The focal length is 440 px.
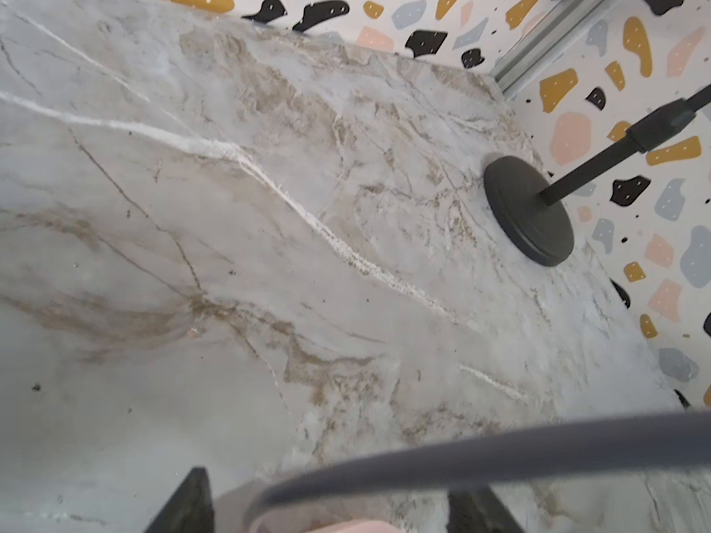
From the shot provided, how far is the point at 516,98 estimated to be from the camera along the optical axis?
596 mm

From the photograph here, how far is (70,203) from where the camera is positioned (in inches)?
7.86

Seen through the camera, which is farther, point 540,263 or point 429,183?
point 540,263

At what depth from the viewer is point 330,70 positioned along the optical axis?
370 mm

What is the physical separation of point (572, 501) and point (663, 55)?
1.452 ft

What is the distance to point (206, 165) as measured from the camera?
0.835ft

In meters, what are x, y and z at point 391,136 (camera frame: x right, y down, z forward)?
(0.031, -0.105, 0.380)

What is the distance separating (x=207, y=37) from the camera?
0.984 feet

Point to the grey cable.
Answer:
[592, 435]

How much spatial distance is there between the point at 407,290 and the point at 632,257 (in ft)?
1.215

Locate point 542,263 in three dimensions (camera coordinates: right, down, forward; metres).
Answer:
(0.176, -0.004, 0.430)

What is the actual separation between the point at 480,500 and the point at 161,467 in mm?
144

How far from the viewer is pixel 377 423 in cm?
25.1

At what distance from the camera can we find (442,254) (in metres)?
0.351

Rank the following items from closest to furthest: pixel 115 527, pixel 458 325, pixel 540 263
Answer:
pixel 115 527, pixel 458 325, pixel 540 263

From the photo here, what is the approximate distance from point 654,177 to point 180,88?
1.670 feet

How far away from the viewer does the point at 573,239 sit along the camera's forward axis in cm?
45.6

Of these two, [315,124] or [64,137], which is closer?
[64,137]
